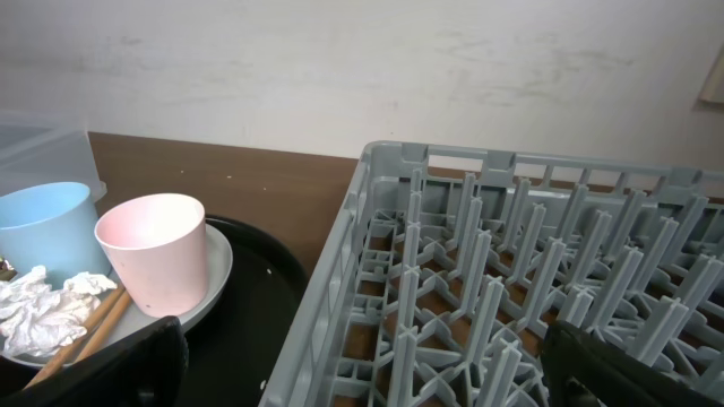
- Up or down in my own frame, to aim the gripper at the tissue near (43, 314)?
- down
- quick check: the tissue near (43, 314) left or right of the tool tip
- left
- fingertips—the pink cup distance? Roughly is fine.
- 283mm
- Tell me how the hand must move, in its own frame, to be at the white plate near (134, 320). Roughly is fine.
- left: 188mm, then down: 143mm, then forward: 161mm
